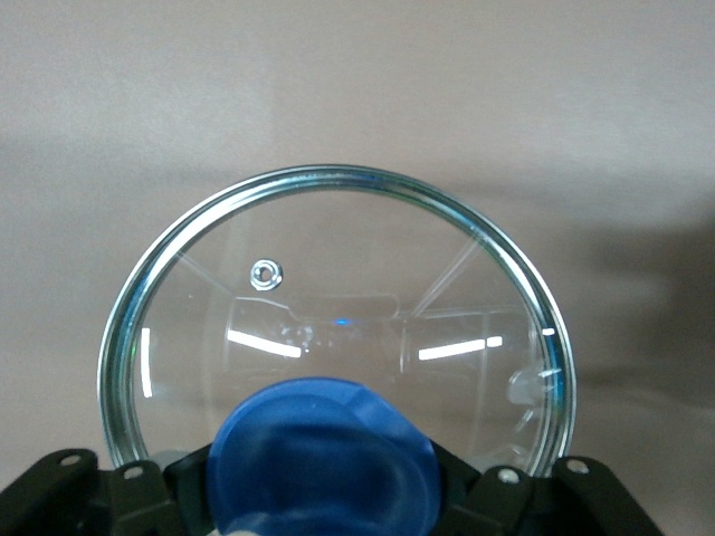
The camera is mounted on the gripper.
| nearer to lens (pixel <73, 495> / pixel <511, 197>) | Pixel <73, 495> |
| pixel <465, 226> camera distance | 16.8 cm |
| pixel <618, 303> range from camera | 30.3 cm |
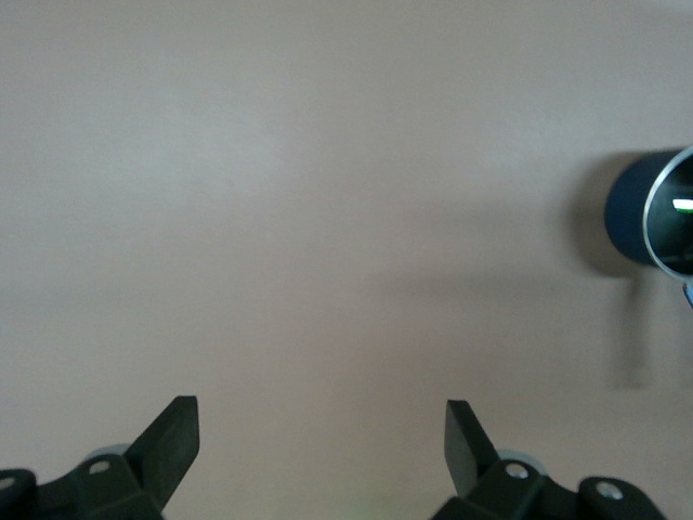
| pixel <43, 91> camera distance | 54.2 cm |
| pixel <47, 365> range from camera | 60.3 cm |
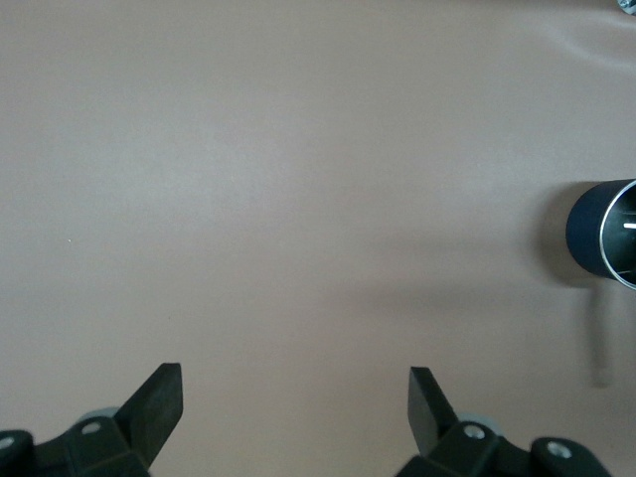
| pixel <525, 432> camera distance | 65.4 cm |
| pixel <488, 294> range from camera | 63.8 cm |
